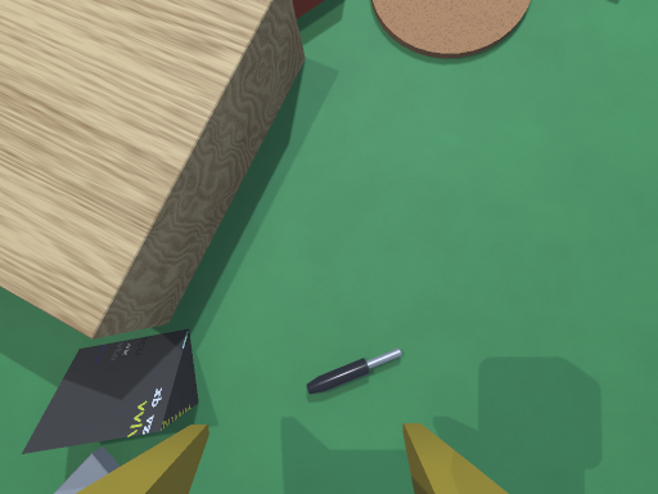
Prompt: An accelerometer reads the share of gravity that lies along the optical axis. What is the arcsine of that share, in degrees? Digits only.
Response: 82

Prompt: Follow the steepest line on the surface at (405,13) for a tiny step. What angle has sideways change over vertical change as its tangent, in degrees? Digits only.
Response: 90

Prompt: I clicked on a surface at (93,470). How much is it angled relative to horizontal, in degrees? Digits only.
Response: 1

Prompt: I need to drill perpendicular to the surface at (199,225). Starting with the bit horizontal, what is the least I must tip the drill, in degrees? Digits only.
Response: 0

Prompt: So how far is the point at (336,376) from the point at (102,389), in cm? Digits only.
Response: 11.0

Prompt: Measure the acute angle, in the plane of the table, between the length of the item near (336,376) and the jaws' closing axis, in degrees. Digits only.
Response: 21

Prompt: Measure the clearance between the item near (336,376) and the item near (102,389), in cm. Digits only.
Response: 5.7

